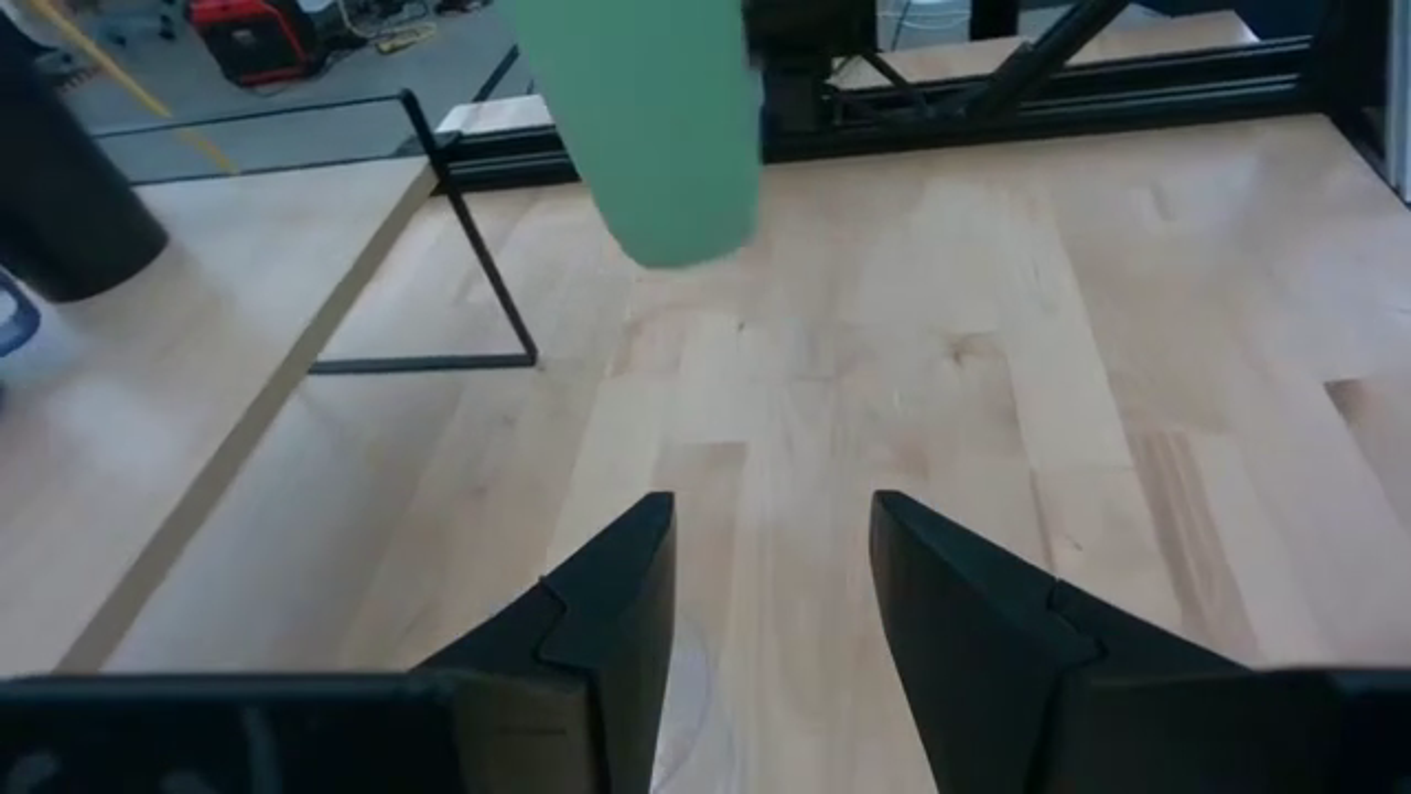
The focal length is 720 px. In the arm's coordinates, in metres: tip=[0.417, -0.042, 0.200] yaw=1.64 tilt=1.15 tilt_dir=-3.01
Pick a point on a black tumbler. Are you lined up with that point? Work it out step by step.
Black tumbler: pixel (80, 232)
Where the gripper would land, going straight down: below the image
Error right in the image ≈ -0.295 m
Error up in the image ≈ 0.210 m
Image right, in the arm's axes = (cos(yaw), sin(yaw)) = (cos(1.64), sin(1.64)) = (-0.069, 0.998)
Image up, in the arm's axes = (-sin(yaw), cos(yaw)) = (-0.998, -0.069)
Move = error right × image right + error up × image up = -0.295 × (-0.069, 0.998) + 0.210 × (-0.998, -0.069) = (-0.189, -0.309) m
Target = tip + move = (0.417, -0.042) + (-0.189, -0.309) = (0.228, -0.351) m
Distance to move = √((-0.189)² + (-0.309)²) = 0.362 m
Lined up (within 0.02 m)? 0.362 ≥ 0.02, so no
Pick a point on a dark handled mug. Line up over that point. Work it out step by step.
Dark handled mug: pixel (23, 323)
Where the gripper would land, going straight down: below the image
Error right in the image ≈ -0.296 m
Error up in the image ≈ 0.160 m
Image right, in the arm's axes = (cos(yaw), sin(yaw)) = (cos(1.64), sin(1.64)) = (-0.069, 0.998)
Image up, in the arm's axes = (-sin(yaw), cos(yaw)) = (-0.998, -0.069)
Move = error right × image right + error up × image up = -0.296 × (-0.069, 0.998) + 0.160 × (-0.998, -0.069) = (-0.139, -0.306) m
Target = tip + move = (0.417, -0.042) + (-0.139, -0.306) = (0.278, -0.348) m
Distance to move = √((-0.139)² + (-0.306)²) = 0.336 m
Lined up to begin with (within 0.02 m)? 0.336 ≥ 0.02, so no
